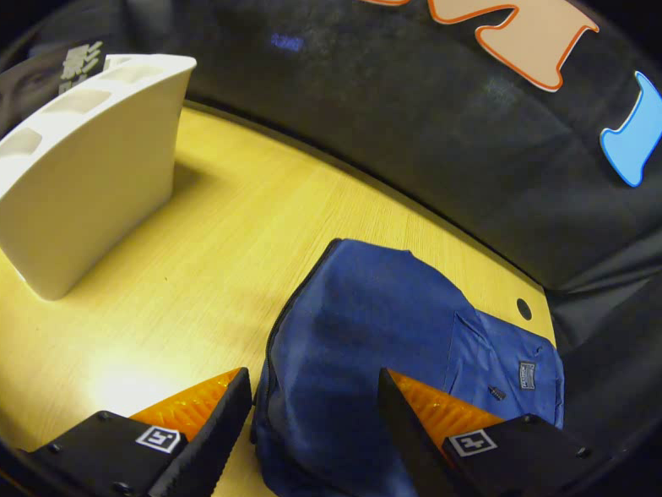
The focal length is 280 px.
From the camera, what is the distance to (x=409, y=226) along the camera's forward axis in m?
0.42

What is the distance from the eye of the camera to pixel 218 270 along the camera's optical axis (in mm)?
238

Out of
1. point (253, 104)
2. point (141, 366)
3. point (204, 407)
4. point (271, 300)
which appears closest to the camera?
point (204, 407)

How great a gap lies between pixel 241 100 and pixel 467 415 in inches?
18.79

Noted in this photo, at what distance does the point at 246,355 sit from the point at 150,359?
8.4cm

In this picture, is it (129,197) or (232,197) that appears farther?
(232,197)

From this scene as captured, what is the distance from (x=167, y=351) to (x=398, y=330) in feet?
0.68

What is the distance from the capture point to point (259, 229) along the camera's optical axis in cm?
29.0

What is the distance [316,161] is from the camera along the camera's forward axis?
417 mm

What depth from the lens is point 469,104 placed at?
0.922ft

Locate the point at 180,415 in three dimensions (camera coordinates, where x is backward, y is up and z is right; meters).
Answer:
(-0.075, -0.075, -0.060)

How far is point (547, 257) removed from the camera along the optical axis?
1.532 ft

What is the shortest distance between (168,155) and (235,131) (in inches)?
8.67

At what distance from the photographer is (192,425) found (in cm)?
7.0

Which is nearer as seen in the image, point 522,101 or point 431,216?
point 522,101

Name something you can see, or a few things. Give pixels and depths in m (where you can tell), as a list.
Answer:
- white bookshelf (79, 173)
- blue schoolbag (359, 341): 0.214 m
- pale wooden table (189, 249): 0.240 m

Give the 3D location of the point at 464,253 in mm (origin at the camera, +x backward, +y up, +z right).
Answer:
(-452, -10, 246)

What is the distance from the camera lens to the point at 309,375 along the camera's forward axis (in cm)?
17.8
